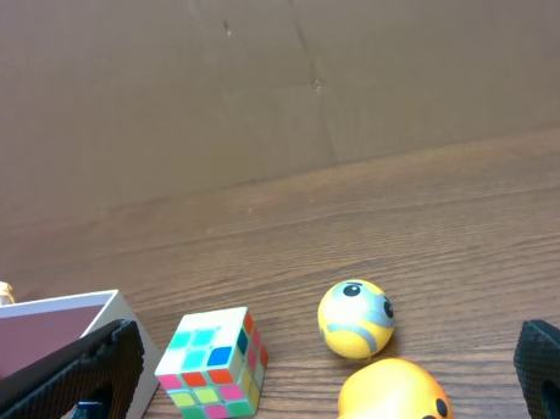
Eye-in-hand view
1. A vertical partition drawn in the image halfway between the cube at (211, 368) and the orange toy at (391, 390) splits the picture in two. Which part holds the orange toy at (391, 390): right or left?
right
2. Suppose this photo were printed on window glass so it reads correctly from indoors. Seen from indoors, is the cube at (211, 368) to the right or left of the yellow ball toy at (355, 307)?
left
